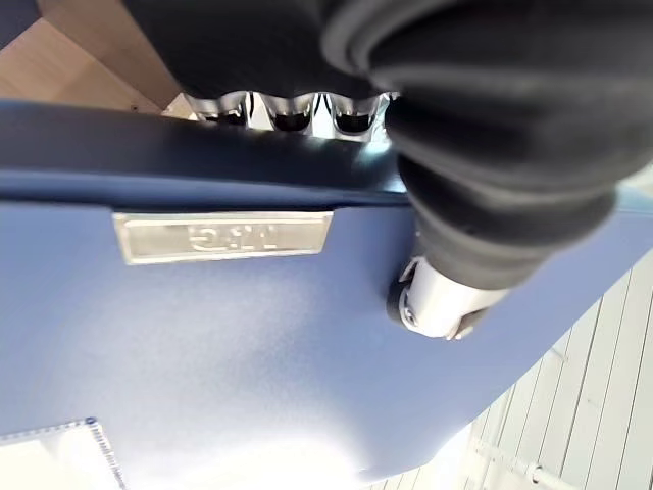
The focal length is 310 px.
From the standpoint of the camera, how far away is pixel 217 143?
82 millimetres

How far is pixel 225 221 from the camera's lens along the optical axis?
2.87 inches

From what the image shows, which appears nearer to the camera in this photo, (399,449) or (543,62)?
(543,62)

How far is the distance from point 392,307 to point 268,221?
56 millimetres

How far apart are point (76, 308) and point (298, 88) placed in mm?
73

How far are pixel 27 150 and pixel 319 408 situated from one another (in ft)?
0.45

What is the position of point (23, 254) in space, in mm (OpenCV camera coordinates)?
(-64, 0, 63)

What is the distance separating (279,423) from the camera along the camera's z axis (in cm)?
14.4

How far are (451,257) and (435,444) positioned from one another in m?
0.23

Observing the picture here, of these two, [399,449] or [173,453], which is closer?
[173,453]

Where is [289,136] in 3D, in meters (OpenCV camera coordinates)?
(-0.015, -0.036, 0.095)

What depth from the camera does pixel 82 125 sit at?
0.235 feet

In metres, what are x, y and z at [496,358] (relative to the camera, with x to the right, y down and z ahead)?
(0.088, 0.058, 0.171)

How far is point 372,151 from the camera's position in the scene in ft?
0.33

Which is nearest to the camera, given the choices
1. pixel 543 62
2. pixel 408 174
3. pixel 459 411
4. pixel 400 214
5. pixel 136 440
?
pixel 543 62

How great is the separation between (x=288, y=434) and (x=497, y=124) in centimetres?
16.2

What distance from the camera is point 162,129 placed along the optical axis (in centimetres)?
7.9

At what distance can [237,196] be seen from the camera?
72 mm

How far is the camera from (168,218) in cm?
6.8

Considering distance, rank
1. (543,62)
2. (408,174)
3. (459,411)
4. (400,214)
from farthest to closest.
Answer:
(459,411) → (400,214) → (408,174) → (543,62)

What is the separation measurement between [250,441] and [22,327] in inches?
4.35

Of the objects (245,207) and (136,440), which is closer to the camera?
(245,207)

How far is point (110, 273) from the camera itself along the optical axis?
7.1 cm
